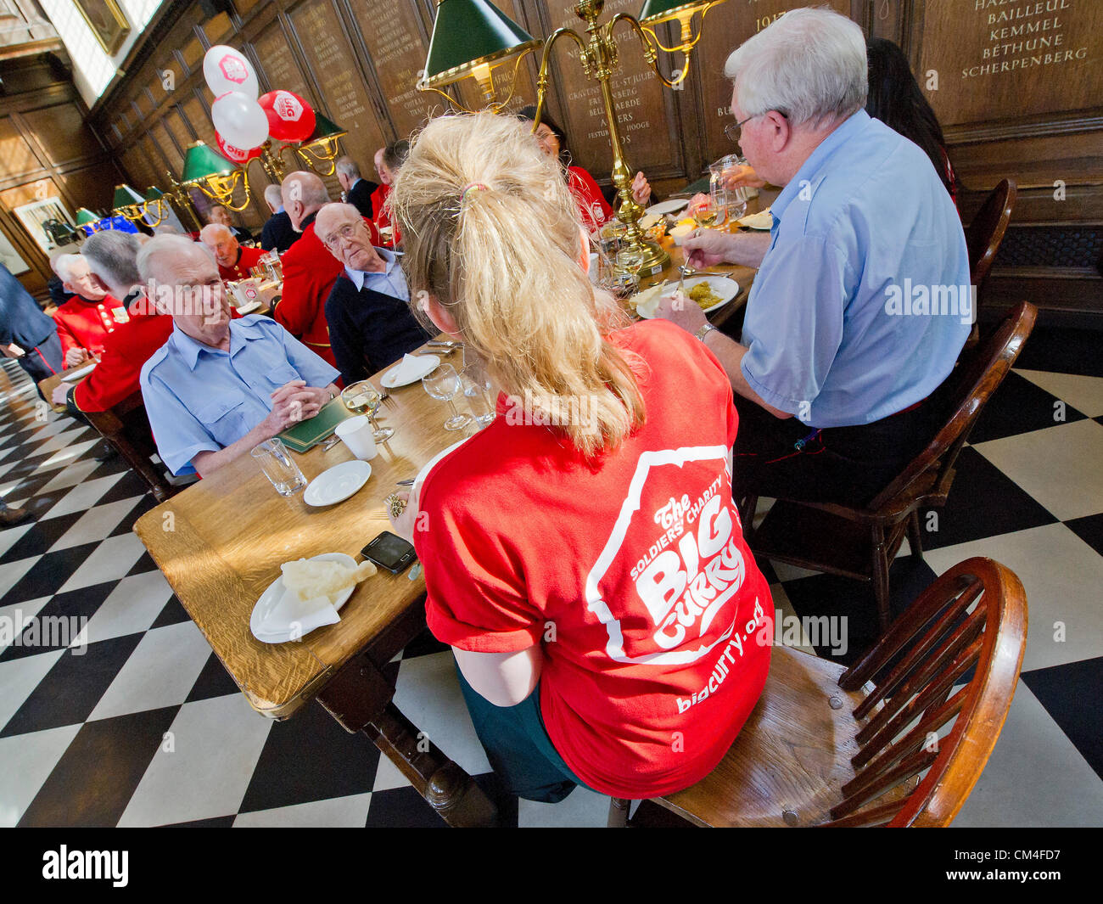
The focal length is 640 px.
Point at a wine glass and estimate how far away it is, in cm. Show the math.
Pixel: (445, 393)
Endpoints: (436, 367), (460, 429)
Size in the image = sqrt((460 - 436)**2 + (429 - 367)**2) = 66 px
Actual size ~ 14.2 cm
Distance from the camera = focal length * actual size / size in the image = 640 * 14.2 / 66 = 137.7 cm
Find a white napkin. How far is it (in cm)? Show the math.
Pixel: (299, 614)
Endpoints: (260, 623), (337, 610)
Size in the image = sqrt((337 - 260)**2 + (623 - 610)**2) = 78 px
Actual size ~ 11.8 cm
Distance from the camera = focal length * actual size / size in the image = 640 * 11.8 / 78 = 96.8 cm
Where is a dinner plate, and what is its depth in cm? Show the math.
Pixel: (278, 595)
Endpoints: (250, 631), (354, 558)
Size in the image = sqrt((354 - 250)**2 + (631 - 558)**2) = 127 px
Actual size ~ 20.0 cm
Distance from the camera = focal length * actual size / size in the image = 640 * 20.0 / 127 = 100.8 cm
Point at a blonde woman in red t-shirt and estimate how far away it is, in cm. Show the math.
Pixel: (573, 495)
Endpoints: (478, 114), (650, 793)
Size in the image = sqrt((650 - 478)**2 + (793 - 114)**2) = 700 px
Actual size ~ 83.6 cm
Distance from the camera = focal length * actual size / size in the image = 640 * 83.6 / 700 = 76.4 cm
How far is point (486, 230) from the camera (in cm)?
66.3
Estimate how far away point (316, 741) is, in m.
1.607
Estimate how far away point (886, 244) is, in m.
1.090
